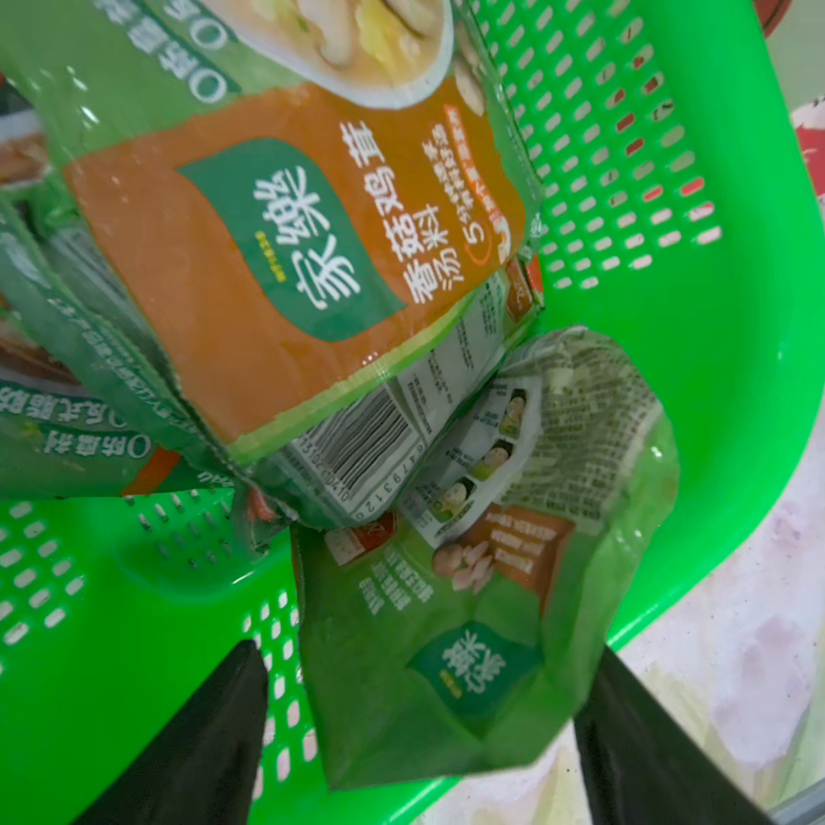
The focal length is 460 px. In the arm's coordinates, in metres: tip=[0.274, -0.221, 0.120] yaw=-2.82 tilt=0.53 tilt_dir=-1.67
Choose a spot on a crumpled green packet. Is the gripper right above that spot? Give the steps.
Crumpled green packet: pixel (482, 572)
Where the gripper would land: (419, 663)
Gap right in the image: about 0.017 m
Gap up in the image: about 0.013 m
Image right, in the arm's axes = (cos(yaw), sin(yaw)) = (cos(-2.82), sin(-2.82)) = (-0.949, -0.316)
Image up, in the arm's axes = (-sin(yaw), cos(yaw)) = (0.316, -0.949)
Move = gap right * image right + gap up * image up = 0.017 * (-0.949, -0.316) + 0.013 * (0.316, -0.949) = (-0.012, -0.018) m
Target = tip + move = (0.274, -0.221) + (-0.012, -0.018) = (0.262, -0.239) m
Length of the move = sqrt((-0.012)^2 + (-0.018)^2) = 0.022 m
Lined up (within 0.02 m)? 0.022 >= 0.02, so no
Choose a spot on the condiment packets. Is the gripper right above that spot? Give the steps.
Condiment packets: pixel (295, 287)
Where the gripper would land: (419, 663)
Gap right in the image: about -0.025 m
Gap up in the image: about 0.075 m
Image right, in the arm's axes = (cos(yaw), sin(yaw)) = (cos(-2.82), sin(-2.82)) = (-0.949, -0.316)
Image up, in the arm's axes = (-sin(yaw), cos(yaw)) = (0.316, -0.949)
Move = gap right * image right + gap up * image up = -0.025 * (-0.949, -0.316) + 0.075 * (0.316, -0.949) = (0.047, -0.063) m
Target = tip + move = (0.274, -0.221) + (0.047, -0.063) = (0.321, -0.284) m
Length of the move = sqrt(0.047^2 + (-0.063)^2) = 0.079 m
Lined up (within 0.02 m)? 0.079 >= 0.02, so no
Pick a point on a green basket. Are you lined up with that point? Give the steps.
Green basket: pixel (731, 357)
Where the gripper would land: (419, 663)
Gap right in the image: about 0.097 m
Gap up in the image: about 0.063 m
Image right, in the arm's axes = (cos(yaw), sin(yaw)) = (cos(-2.82), sin(-2.82)) = (-0.949, -0.316)
Image up, in the arm's axes = (-sin(yaw), cos(yaw)) = (0.316, -0.949)
Move = gap right * image right + gap up * image up = 0.097 * (-0.949, -0.316) + 0.063 * (0.316, -0.949) = (-0.072, -0.090) m
Target = tip + move = (0.274, -0.221) + (-0.072, -0.090) = (0.202, -0.311) m
Length of the move = sqrt((-0.072)^2 + (-0.090)^2) = 0.115 m
Lined up (within 0.02 m)? 0.115 >= 0.02, so no
